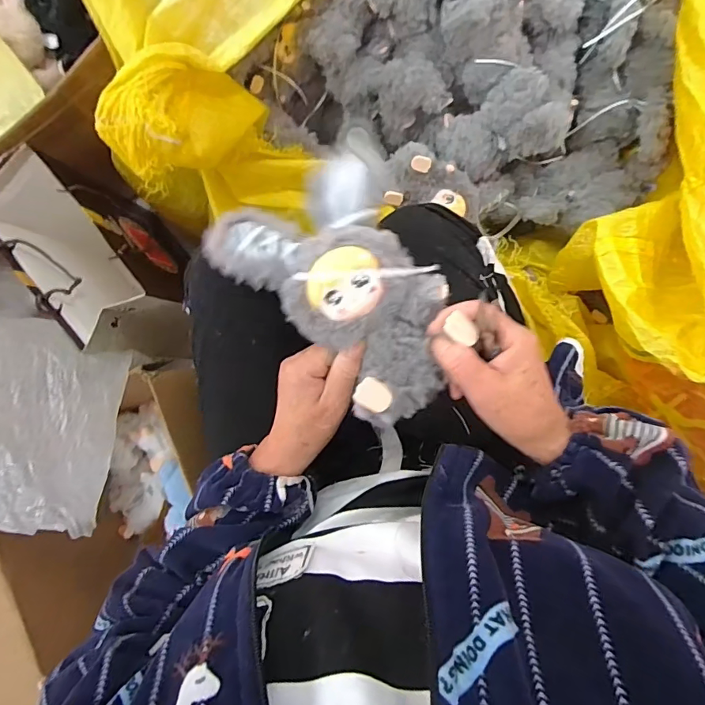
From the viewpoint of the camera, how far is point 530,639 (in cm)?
21.0

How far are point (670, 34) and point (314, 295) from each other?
648 mm

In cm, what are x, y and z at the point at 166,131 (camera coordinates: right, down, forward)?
(-19.2, -22.7, 46.5)

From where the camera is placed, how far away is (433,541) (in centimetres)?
23.8

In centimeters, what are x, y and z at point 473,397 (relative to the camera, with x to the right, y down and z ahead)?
(8.1, 3.0, 30.2)

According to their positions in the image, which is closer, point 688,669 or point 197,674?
point 688,669

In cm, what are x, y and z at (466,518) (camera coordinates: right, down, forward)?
(6.5, 9.5, 25.8)

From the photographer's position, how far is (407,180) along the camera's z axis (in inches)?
24.60

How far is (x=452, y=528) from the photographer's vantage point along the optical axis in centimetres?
24.7

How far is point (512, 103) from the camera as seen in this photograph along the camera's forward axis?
606mm

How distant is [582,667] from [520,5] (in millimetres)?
728

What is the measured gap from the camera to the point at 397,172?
619 millimetres

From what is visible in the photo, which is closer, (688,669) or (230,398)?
(688,669)

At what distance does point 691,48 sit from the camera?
0.545 metres

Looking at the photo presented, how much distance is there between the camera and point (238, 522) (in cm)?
35.4

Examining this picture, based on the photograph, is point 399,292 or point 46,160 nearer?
point 399,292

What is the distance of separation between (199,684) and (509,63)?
722mm

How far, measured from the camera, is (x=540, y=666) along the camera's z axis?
0.199m

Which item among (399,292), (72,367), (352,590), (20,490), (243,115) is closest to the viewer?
(352,590)

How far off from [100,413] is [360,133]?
0.537m

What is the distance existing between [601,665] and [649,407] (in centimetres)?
42.2

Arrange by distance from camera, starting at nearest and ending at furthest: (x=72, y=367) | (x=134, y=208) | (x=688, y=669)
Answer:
(x=688, y=669), (x=72, y=367), (x=134, y=208)

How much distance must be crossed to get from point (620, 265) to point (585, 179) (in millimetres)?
229
